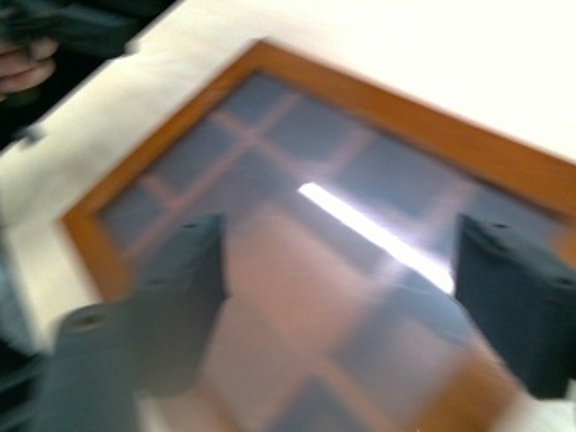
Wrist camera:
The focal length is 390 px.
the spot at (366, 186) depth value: 24.9 cm.
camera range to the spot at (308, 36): 37.1 cm.
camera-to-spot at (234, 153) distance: 30.9 cm.
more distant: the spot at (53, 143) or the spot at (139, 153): The spot at (53, 143).
